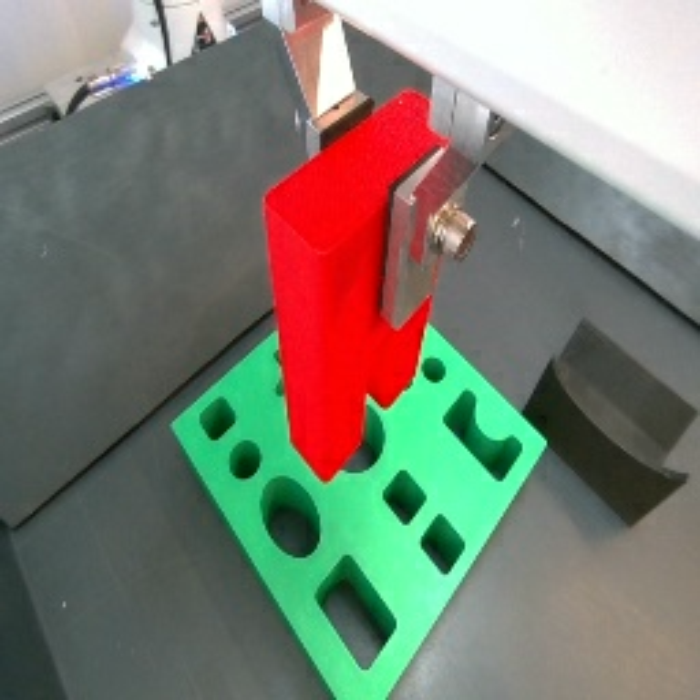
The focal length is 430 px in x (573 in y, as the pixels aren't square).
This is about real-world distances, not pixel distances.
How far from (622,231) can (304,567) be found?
19.30 inches

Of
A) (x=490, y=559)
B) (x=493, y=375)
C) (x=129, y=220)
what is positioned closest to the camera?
(x=490, y=559)

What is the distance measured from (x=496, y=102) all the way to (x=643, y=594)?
40.8 cm

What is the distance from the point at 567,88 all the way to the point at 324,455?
0.132 m

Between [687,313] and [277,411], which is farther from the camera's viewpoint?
[687,313]

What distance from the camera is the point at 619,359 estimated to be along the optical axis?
0.429 m

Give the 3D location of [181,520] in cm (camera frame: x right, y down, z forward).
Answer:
(-14.1, 11.1, 37.5)

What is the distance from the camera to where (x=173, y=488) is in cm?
38.8

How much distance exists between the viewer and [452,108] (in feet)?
0.340

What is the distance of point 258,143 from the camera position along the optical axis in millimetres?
471

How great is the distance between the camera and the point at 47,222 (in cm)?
36.0

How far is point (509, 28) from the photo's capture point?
0.069m

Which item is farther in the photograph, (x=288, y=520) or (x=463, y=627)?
(x=288, y=520)

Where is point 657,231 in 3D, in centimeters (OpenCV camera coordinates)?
(37.6, -10.9, 50.4)

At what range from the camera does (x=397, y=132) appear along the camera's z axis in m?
0.136

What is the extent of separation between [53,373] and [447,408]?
0.342 metres

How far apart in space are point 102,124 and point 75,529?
0.896ft

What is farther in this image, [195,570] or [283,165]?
[283,165]

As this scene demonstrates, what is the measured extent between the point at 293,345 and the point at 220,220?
0.332 meters

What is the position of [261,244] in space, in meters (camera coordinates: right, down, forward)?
(-0.088, -0.089, 0.468)

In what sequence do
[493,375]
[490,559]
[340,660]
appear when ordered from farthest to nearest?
[493,375] → [490,559] → [340,660]

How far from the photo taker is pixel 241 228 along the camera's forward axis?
17.97 inches

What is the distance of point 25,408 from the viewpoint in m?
0.356
